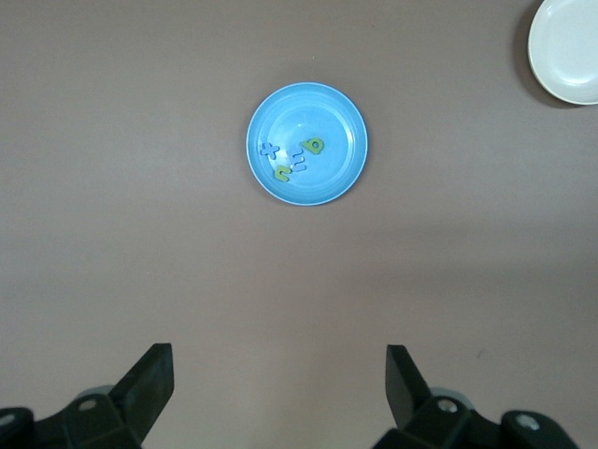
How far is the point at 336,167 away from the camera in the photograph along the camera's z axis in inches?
24.18

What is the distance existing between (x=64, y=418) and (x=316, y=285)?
21.88 inches

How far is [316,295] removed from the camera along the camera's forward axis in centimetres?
64.8

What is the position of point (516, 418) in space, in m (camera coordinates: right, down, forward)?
(0.059, 0.052, 0.098)

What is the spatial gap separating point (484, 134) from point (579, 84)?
0.166m

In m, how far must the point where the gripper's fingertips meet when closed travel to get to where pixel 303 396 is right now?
0.564

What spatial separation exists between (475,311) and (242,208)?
45.3cm

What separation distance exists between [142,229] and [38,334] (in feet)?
0.931

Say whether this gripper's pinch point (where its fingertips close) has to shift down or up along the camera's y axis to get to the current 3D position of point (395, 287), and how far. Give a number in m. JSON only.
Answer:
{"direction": "down", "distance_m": 0.043}

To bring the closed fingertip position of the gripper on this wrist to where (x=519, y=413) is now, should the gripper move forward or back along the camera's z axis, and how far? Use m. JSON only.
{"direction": "back", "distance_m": 0.066}

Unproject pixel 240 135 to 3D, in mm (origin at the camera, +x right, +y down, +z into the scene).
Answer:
(-105, -159, 618)

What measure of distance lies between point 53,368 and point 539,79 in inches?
39.10

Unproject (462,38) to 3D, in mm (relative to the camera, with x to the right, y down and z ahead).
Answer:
(266, -314, 594)

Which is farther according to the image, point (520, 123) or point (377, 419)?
point (377, 419)

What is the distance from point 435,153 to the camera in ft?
2.019

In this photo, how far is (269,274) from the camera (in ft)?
2.115

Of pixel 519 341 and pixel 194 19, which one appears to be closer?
pixel 194 19

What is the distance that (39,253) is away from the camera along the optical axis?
648mm

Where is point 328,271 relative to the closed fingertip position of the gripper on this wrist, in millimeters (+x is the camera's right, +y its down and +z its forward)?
(57, 14, 478)

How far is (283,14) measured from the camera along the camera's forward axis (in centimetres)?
59.5

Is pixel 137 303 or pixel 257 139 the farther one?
pixel 137 303

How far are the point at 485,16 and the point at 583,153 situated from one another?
28.5cm

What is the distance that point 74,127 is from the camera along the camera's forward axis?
2.038 ft

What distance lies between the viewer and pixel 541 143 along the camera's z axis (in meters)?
0.611

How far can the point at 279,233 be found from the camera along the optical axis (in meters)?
0.636
